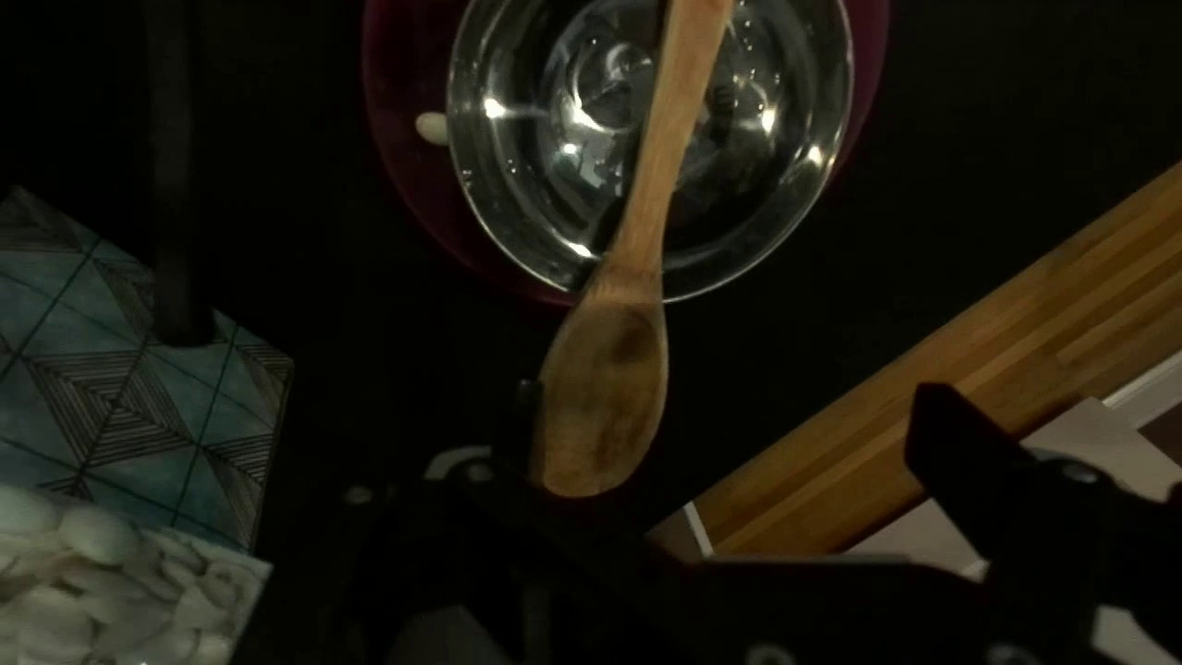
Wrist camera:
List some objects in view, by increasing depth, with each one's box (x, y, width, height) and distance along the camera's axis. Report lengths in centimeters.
1. white pebble: [0, 483, 60, 51]; 14.6 cm
2. white pebble: [18, 586, 76, 76]; 14.8 cm
3. white pebble: [61, 566, 86, 33]; 14.9 cm
4. white pebble: [59, 505, 81, 60]; 15.4 cm
5. blue patterned tile: [0, 439, 77, 48]; 17.3 cm
6. blue patterned tile: [0, 361, 80, 106]; 18.2 cm
7. blue patterned tile: [84, 476, 89, 52]; 19.5 cm
8. blue patterned tile: [0, 276, 53, 76]; 20.2 cm
9. blue patterned tile: [87, 445, 110, 61]; 20.5 cm
10. blue patterned tile: [23, 304, 116, 53]; 20.9 cm
11. blue patterned tile: [178, 454, 59, 80]; 21.5 cm
12. blue patterned tile: [0, 250, 85, 48]; 21.8 cm
13. dark red plate: [362, 0, 527, 305]; 22.5 cm
14. blue patterned tile: [59, 260, 87, 83]; 22.6 cm
15. blue patterned tile: [140, 354, 74, 87]; 23.6 cm
16. white pebble: [416, 112, 33, 34]; 24.1 cm
17. blue patterned tile: [200, 393, 73, 52]; 24.4 cm
18. blue patterned tile: [148, 343, 83, 45]; 25.2 cm

